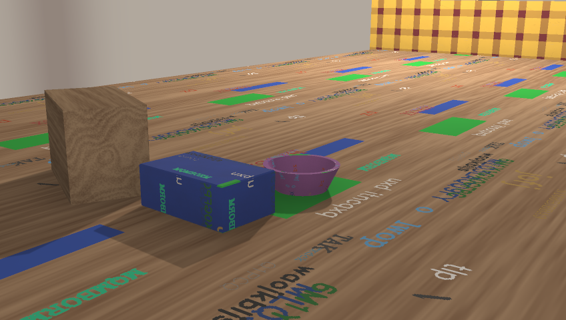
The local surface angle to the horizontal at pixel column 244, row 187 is 90°.
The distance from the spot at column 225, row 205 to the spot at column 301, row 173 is 13 cm.
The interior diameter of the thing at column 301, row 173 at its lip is 5 cm.
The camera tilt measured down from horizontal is 15°.
